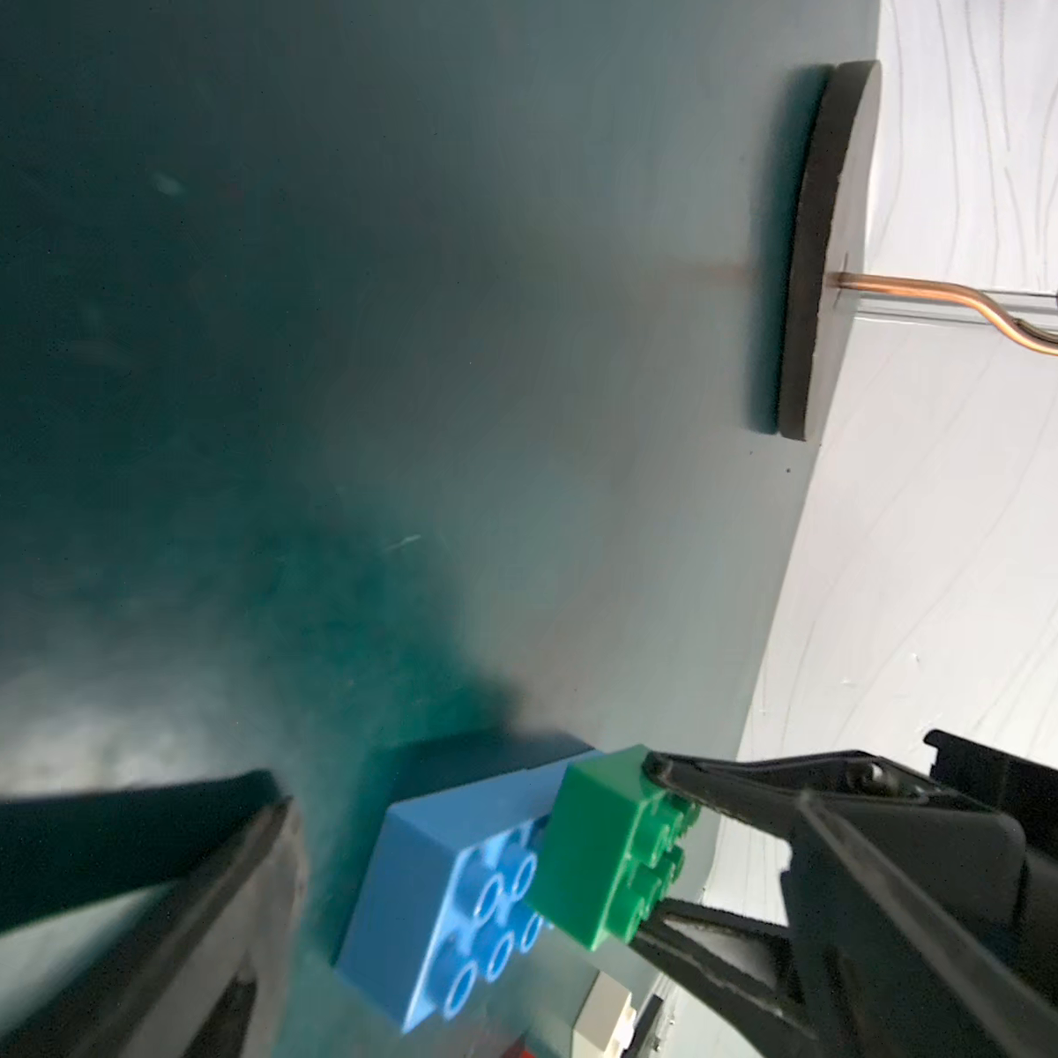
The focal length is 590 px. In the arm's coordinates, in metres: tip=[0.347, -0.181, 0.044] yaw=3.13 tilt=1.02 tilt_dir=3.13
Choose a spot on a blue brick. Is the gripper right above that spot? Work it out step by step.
Blue brick: at (440, 927)
Going straight down, the gripper lands at: (390, 756)
Error right in the picture ≈ -0.008 m (measured parallel to the ground, though from here the point appears right of the landing spot)
Error up in the picture ≈ -0.027 m
Picture right, in the arm's axes = (cos(yaw), sin(yaw)) = (cos(3.13), sin(3.13)) = (-1.000, 0.012)
Picture up, in the arm's axes = (-sin(yaw), cos(yaw)) = (-0.012, -1.000)
Move = error right × picture right + error up × picture up = -0.008 × (-1.000, 0.012) + (-0.027) × (-0.012, -1.000) = (0.008, 0.027) m
Goal = tip + move = (0.347, -0.181) + (0.008, 0.027) = (0.355, -0.154) m
Length of the move = √(0.008² + 0.027²) = 0.028 m
Lined up (within 0.02 m)? 0.028 ≥ 0.02, so no
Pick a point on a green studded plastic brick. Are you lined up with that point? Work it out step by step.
Green studded plastic brick: at (610, 861)
Going straight down, the gripper lands at: (390, 756)
Error right in the picture ≈ 0.026 m
Error up in the picture ≈ -0.036 m
Picture right, in the arm's axes = (cos(yaw), sin(yaw)) = (cos(3.13), sin(3.13)) = (-1.000, 0.012)
Picture up, in the arm's axes = (-sin(yaw), cos(yaw)) = (-0.012, -1.000)
Move = error right × picture right + error up × picture up = 0.026 × (-1.000, 0.012) + (-0.036) × (-0.012, -1.000) = (-0.026, 0.036) m
Goal = tip + move = (0.347, -0.181) + (-0.026, 0.036) = (0.321, -0.145) m
Length of the move = √((-0.026)² + 0.036²) = 0.044 m
Lined up (within 0.02 m)? 0.044 ≥ 0.02, so no
